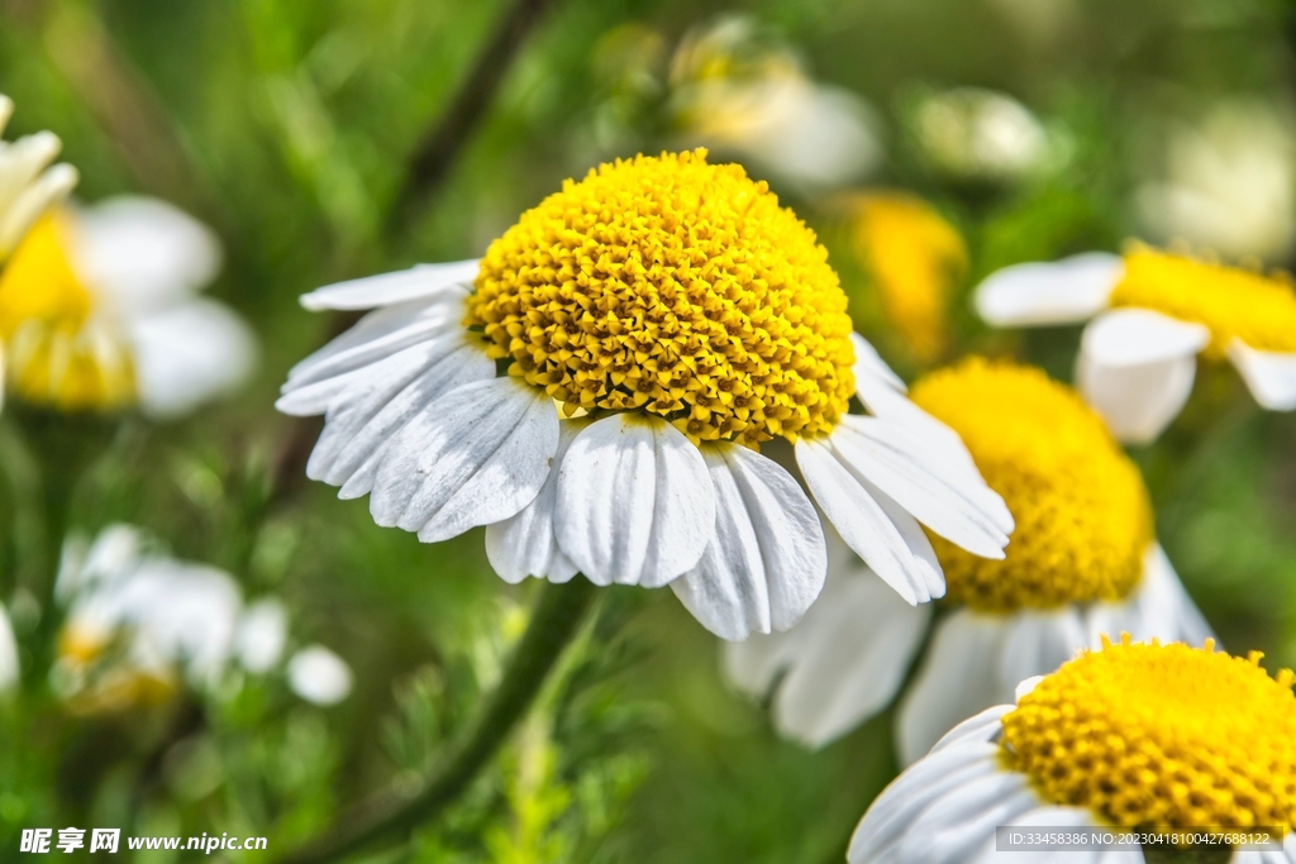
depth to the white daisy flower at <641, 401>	0.058 meters
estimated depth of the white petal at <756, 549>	0.056 meters
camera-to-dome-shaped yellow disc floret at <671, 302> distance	0.059 meters
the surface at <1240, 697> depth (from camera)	0.058 meters
